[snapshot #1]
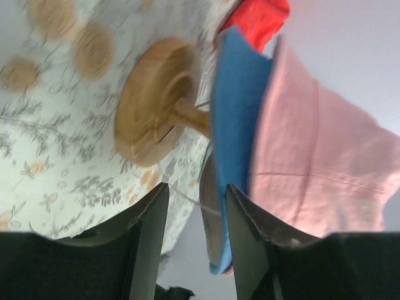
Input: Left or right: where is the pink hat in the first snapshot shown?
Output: Right.
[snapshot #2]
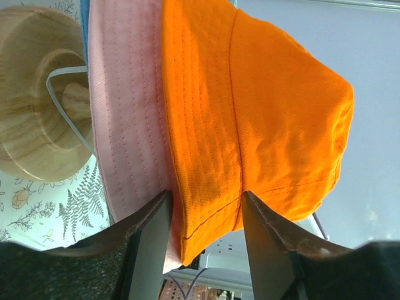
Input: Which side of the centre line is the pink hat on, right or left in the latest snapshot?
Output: Left.
